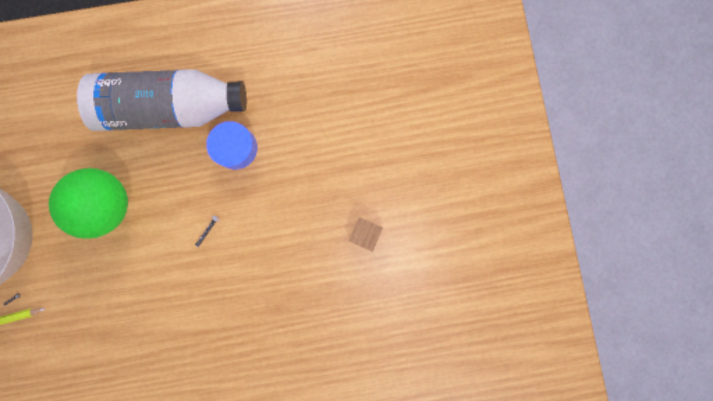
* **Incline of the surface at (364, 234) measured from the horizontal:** 0°
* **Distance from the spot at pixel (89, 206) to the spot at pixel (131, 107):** 3.8 inches
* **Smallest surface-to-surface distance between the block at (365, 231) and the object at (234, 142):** 4.8 inches
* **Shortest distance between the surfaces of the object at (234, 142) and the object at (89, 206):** 3.4 inches
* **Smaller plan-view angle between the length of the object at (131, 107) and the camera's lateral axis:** 2°
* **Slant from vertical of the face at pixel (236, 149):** 90°
